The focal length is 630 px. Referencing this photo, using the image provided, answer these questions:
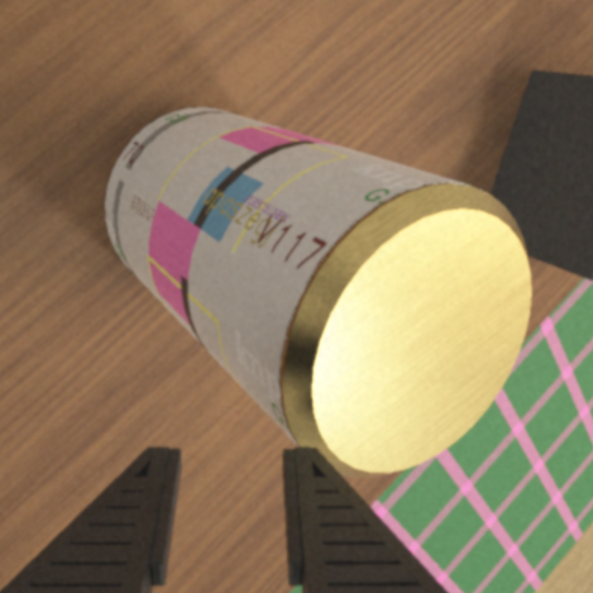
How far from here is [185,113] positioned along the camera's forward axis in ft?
0.653

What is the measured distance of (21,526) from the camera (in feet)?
0.779

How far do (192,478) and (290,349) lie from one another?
0.581 ft

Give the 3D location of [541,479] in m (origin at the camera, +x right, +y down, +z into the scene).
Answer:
(0.163, 0.121, 0.442)

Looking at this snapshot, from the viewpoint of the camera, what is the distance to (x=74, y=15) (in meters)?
0.181

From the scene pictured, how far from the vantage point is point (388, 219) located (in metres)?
0.115

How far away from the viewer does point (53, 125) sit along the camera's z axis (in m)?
0.189

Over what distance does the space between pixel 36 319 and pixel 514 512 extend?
351mm

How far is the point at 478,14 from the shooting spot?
0.263 meters

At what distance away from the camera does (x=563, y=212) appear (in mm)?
276

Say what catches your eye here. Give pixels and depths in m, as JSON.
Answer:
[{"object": "can", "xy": [326, 281], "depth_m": 0.113}]

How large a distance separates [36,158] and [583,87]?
22.3cm

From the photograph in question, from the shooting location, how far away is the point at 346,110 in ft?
0.805

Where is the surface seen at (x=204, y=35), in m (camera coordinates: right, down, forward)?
(-0.030, -0.087, 0.204)
